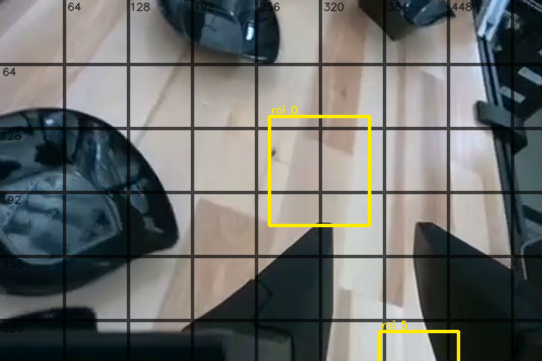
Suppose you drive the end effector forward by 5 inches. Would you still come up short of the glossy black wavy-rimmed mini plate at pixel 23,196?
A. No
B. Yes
A
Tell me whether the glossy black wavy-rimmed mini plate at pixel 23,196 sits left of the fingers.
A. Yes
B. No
A
